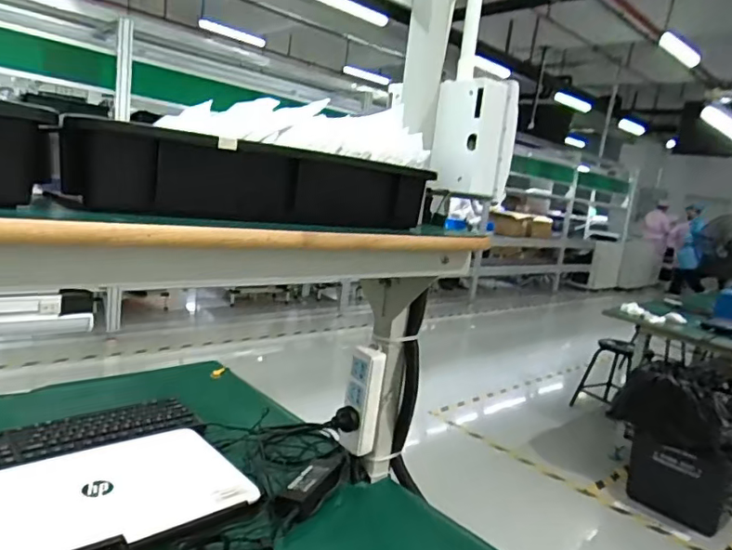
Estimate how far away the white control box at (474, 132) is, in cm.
80.2
